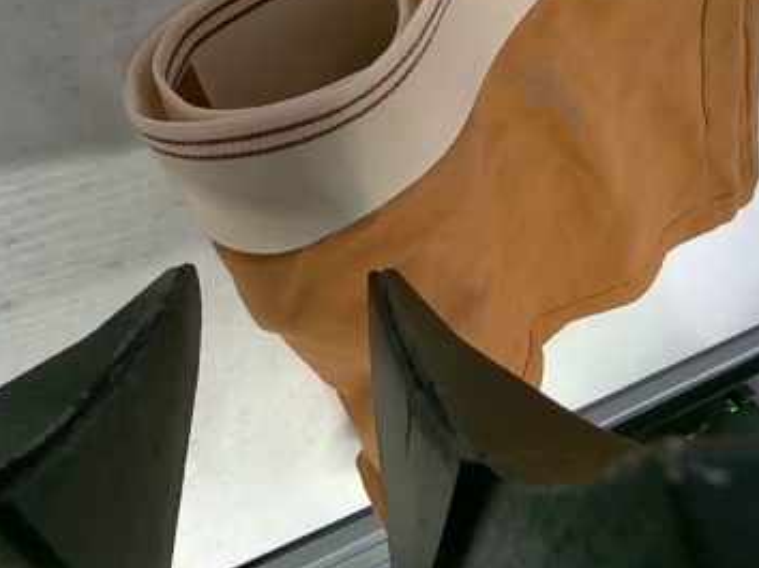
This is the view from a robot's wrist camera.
Question: Tell me if the tool tip is pointed at the brown fabric at (607, 142) with no more than 50mm of miss. Answer yes or no.
Answer: no

Question: Quick one: depth of the brown fabric at (607, 142)? Reply in plain English.
Answer: About 230mm.

